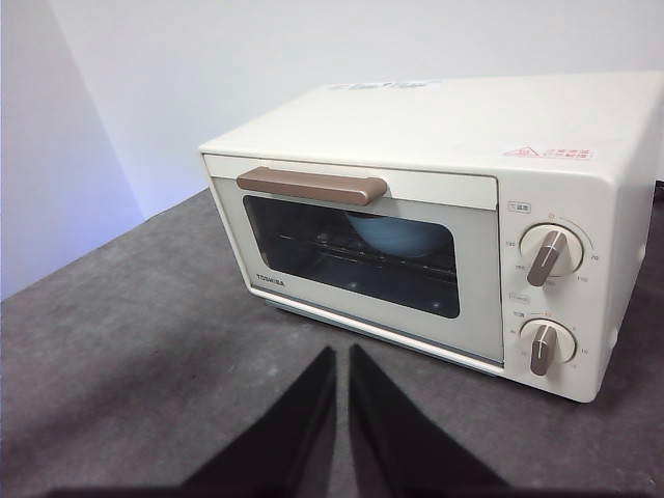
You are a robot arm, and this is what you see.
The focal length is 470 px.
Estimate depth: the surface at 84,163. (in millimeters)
It's 1042 mm away.
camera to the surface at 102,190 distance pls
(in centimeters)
107.8 cm, roughly.
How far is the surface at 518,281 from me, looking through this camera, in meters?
I'd estimate 0.313 m.
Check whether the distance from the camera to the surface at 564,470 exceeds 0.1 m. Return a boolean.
True
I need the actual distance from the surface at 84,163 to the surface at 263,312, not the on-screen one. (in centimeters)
Estimated: 73.7 cm.
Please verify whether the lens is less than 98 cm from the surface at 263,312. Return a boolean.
True
